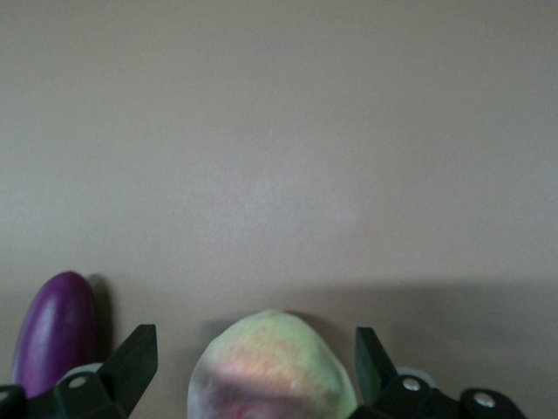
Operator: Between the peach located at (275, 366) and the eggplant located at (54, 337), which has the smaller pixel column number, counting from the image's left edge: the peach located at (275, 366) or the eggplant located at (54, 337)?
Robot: the eggplant
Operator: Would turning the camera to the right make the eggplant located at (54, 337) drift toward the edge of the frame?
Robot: yes
